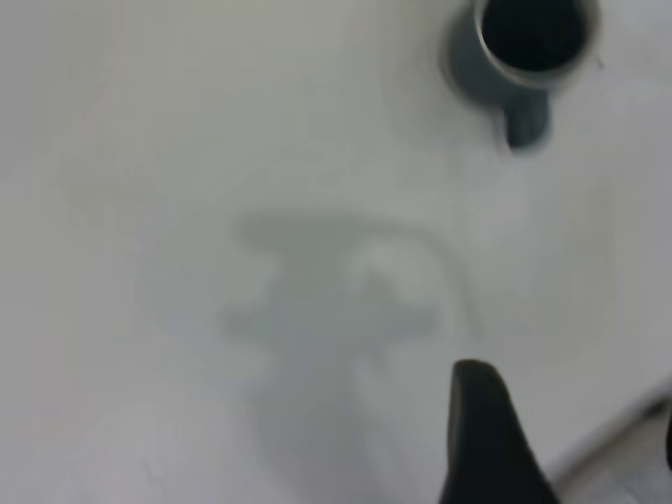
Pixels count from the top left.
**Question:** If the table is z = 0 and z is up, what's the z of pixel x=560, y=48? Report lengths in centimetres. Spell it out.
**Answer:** seven centimetres

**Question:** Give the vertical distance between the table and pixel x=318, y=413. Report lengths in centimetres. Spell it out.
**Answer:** zero centimetres

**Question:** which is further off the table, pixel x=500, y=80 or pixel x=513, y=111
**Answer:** pixel x=500, y=80

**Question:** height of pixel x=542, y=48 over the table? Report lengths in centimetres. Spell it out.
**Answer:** six centimetres

